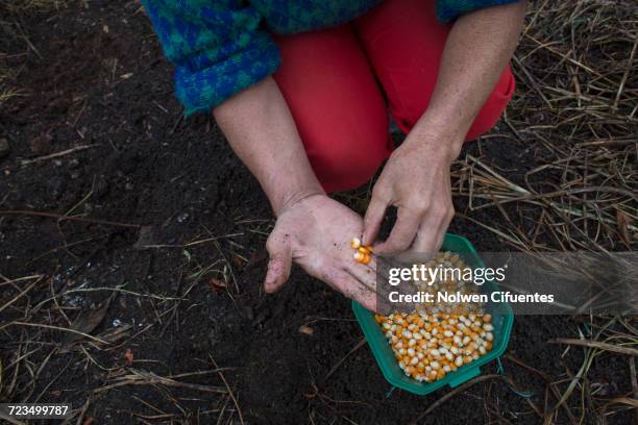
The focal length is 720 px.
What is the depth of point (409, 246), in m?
0.717
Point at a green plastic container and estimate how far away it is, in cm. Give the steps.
Location: (461, 373)
Edge pixels: (382, 371), (496, 290)
Apparent size = √((496 - 382)² + (371 - 290)²) = 140 px
True size ≈ 16.0 cm
Depth = focal length · true size / apparent size = 720 · 16.0 / 140 = 82.3 cm
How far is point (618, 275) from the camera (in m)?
0.879
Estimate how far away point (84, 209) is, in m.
0.976
